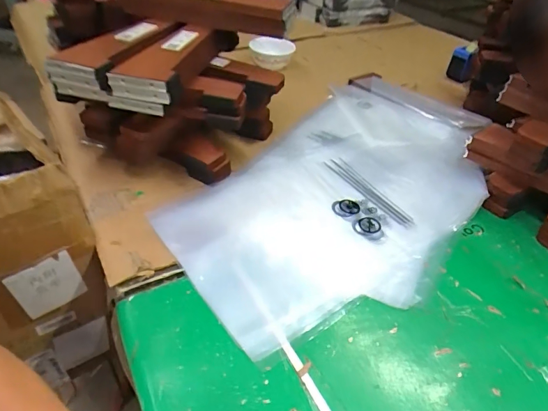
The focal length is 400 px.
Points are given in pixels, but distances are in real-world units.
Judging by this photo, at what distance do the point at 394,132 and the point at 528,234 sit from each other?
29.7 centimetres

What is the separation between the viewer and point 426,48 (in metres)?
1.06

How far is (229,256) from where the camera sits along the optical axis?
522 millimetres

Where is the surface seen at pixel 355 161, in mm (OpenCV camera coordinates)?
(145, -79, 704)

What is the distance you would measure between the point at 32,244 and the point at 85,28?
1.556ft

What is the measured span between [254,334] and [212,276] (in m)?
0.10

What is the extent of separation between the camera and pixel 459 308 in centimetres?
48.7

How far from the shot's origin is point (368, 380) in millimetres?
413

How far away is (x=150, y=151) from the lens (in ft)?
2.08

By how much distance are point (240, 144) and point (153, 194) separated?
0.662 ft

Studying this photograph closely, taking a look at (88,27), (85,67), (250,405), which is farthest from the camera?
(88,27)

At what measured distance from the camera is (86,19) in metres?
0.73

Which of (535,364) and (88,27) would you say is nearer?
(535,364)

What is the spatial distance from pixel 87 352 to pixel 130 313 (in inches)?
9.11

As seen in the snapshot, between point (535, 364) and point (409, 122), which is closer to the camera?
point (535, 364)

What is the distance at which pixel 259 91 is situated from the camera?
642 mm

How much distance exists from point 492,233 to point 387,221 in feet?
0.51

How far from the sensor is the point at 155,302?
1.549 ft

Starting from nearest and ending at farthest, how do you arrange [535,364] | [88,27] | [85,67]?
[535,364] → [85,67] → [88,27]

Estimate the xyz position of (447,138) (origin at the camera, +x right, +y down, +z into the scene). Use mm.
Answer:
(335, -129, 767)

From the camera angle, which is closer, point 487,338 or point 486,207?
point 487,338

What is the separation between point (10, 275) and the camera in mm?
465

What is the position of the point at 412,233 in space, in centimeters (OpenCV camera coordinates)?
(20.3, 4.0, 58.1)
